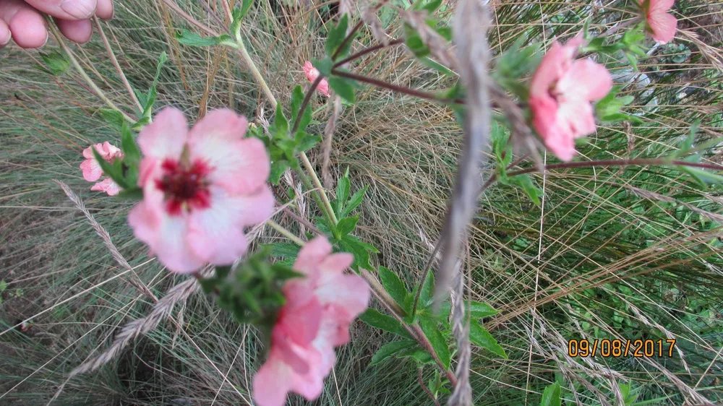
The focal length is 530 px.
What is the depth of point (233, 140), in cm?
8.3
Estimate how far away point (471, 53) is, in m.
0.061
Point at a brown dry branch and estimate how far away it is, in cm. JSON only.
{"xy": [106, 240], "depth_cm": 13.4}
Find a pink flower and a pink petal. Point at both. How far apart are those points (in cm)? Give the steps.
Pink flower: at (200, 188), depth ≈ 8.6 cm
Pink petal: at (163, 232), depth ≈ 7.6 cm
Difference in the image plane ≈ 0.7 cm
Depth difference = 8.6 - 7.6 = 1.0 cm
Distance = √(difference in the image plane² + depth difference²) = √(0.7² + 1.0²) = 1.2 cm
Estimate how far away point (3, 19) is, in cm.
14.0
